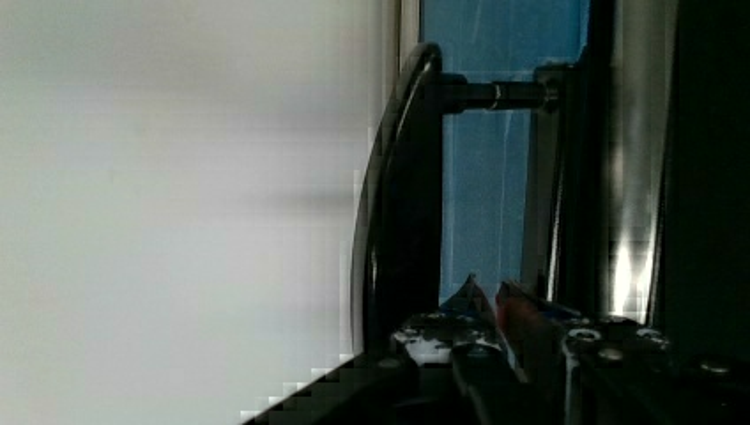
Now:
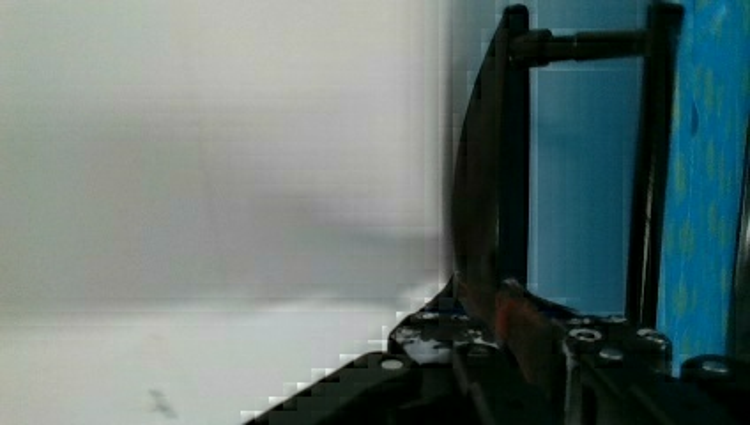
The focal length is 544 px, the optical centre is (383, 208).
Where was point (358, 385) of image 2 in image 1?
on the gripper
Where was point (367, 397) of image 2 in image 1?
on the gripper
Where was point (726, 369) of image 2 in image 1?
on the gripper
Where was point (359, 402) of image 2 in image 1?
on the gripper
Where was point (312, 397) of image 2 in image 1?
on the gripper
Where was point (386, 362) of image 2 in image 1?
on the gripper
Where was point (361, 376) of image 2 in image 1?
on the gripper
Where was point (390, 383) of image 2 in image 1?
on the gripper
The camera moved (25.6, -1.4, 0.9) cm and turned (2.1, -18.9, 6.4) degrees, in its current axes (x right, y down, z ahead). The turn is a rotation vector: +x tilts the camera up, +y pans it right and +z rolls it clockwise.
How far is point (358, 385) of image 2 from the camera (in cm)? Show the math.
Same point in image 1: it moves with the camera, so can't triangulate
Depth by eye ≈ 9.8 cm
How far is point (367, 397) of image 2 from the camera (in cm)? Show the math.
Same point in image 1: it moves with the camera, so can't triangulate
Depth by eye ≈ 9.5 cm
